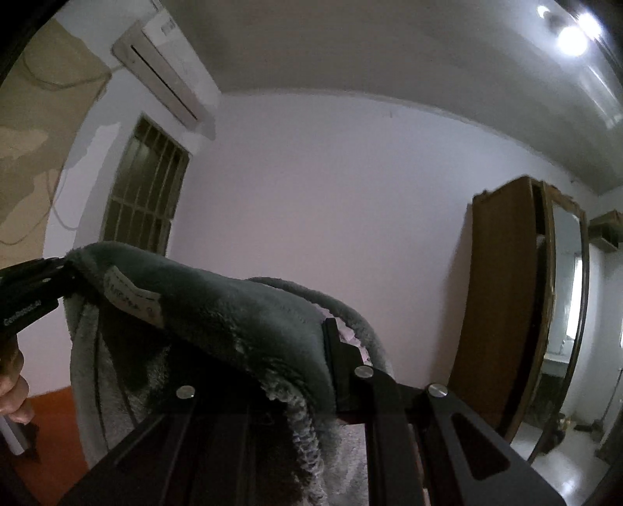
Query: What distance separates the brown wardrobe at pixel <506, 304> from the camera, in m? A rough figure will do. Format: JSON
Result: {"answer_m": 0.76}
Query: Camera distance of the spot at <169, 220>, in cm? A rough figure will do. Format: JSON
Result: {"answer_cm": 131}
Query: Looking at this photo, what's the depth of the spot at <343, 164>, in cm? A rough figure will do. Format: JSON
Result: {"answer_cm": 119}
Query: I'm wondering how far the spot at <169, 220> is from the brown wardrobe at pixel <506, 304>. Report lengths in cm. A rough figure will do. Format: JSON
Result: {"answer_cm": 186}
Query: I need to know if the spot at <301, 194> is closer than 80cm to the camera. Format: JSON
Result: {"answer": false}
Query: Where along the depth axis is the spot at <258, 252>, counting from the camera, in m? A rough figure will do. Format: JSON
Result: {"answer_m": 1.22}
